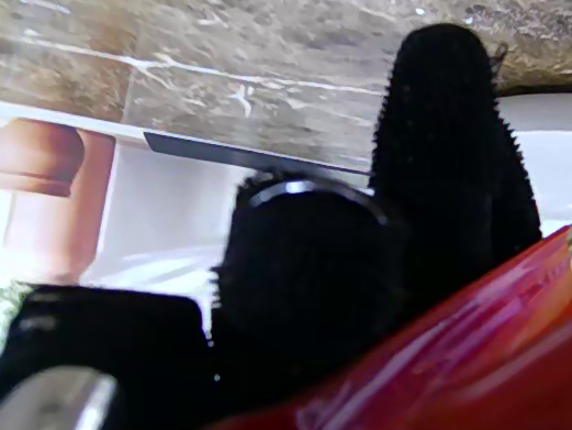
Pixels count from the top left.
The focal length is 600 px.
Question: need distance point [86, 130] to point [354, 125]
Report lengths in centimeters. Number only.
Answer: 31.9

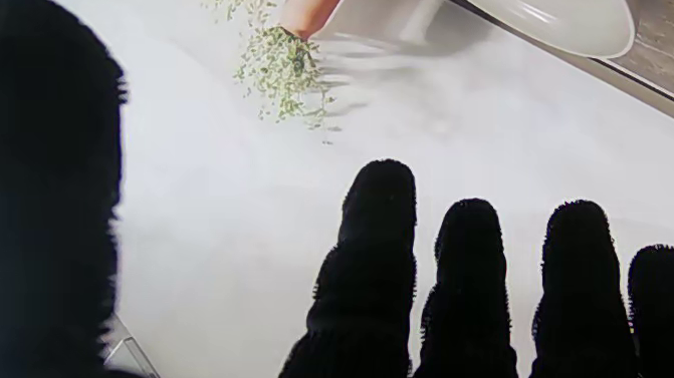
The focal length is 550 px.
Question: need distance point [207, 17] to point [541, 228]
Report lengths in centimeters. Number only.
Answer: 60.3

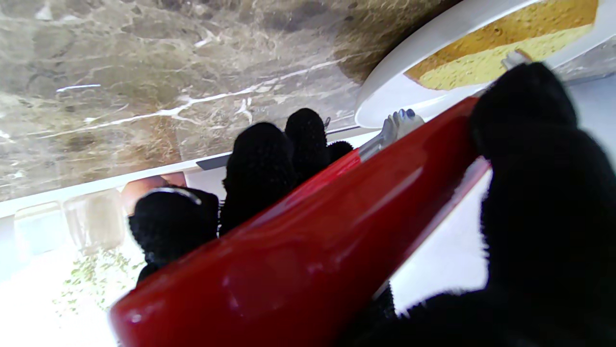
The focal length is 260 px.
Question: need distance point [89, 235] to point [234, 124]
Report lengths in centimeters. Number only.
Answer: 33.7

